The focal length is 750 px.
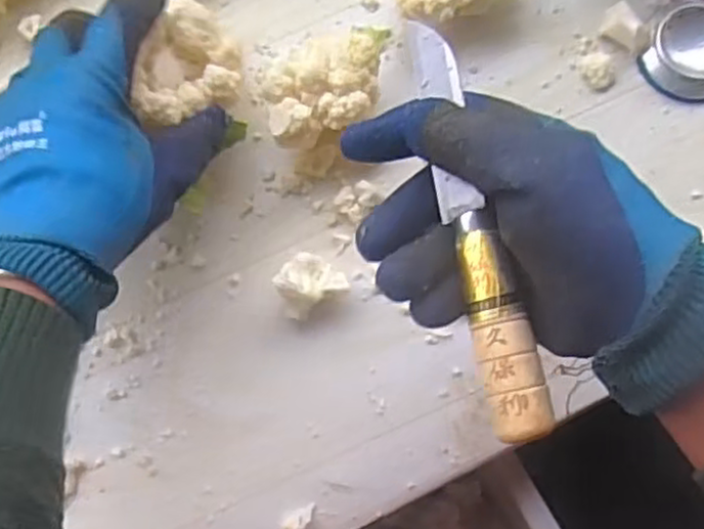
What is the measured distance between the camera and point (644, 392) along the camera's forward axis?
0.28 metres

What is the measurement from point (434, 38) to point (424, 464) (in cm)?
23.7

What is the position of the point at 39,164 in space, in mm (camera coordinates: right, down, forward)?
(-148, -47, 358)

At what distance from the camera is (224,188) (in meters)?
0.47

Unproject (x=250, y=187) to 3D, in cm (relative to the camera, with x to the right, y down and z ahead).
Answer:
(-6.4, -4.8, 47.3)

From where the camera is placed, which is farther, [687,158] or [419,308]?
[687,158]

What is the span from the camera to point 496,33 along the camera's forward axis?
0.48 m

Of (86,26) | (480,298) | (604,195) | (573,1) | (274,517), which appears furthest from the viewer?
(573,1)

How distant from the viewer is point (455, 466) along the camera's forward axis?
0.43m

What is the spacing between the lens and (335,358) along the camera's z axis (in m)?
0.45

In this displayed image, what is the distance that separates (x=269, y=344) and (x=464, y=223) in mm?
179

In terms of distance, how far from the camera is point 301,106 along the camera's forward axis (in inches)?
16.56

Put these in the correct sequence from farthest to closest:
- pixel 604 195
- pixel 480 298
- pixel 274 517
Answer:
pixel 274 517 > pixel 480 298 > pixel 604 195

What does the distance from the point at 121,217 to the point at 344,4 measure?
21.9 cm

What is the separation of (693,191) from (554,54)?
0.391 ft

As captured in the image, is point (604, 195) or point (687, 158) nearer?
point (604, 195)

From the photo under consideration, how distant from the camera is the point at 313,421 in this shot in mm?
443

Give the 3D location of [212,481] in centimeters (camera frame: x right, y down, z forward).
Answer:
(-8.4, 13.0, 44.4)

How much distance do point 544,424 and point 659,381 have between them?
0.05 metres

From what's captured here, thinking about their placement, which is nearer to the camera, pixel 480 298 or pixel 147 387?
pixel 480 298

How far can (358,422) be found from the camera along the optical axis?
44.1 centimetres

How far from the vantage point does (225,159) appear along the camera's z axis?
1.566ft

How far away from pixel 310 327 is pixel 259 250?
5.9 centimetres
